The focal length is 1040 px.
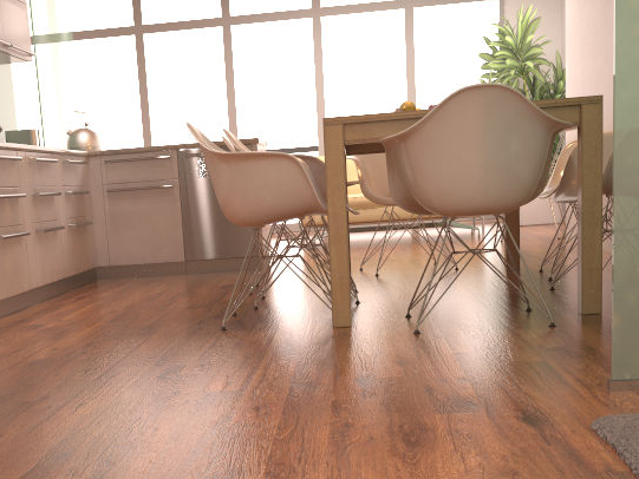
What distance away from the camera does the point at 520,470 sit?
79.7 inches

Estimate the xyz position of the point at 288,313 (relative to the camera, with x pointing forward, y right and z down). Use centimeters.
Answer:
(475, -14, 33)

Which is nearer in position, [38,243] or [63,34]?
[38,243]

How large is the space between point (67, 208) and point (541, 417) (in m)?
4.80

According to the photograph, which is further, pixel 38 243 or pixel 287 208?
pixel 38 243

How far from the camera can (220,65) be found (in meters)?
12.4

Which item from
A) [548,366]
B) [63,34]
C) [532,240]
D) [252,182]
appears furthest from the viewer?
[63,34]

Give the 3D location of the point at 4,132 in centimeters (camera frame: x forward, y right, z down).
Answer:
(772, -233, -80)

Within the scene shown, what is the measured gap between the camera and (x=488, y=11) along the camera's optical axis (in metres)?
12.3

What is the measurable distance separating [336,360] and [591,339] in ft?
2.80

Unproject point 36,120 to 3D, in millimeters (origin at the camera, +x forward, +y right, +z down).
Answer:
(12475, -3369, -1419)

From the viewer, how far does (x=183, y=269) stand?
738 cm

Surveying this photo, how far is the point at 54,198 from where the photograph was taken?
643 centimetres

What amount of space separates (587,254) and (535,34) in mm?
8559

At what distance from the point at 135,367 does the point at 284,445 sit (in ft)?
4.24

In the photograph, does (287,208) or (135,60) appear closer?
(287,208)

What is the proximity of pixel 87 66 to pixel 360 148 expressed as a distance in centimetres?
711

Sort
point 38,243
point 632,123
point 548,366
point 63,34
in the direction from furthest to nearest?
point 63,34, point 38,243, point 548,366, point 632,123

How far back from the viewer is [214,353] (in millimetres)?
3689

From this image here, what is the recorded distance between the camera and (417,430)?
2.39 m

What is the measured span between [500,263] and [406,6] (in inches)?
246

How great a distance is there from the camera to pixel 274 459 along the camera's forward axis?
218 cm

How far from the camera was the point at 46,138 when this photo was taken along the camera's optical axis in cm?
896
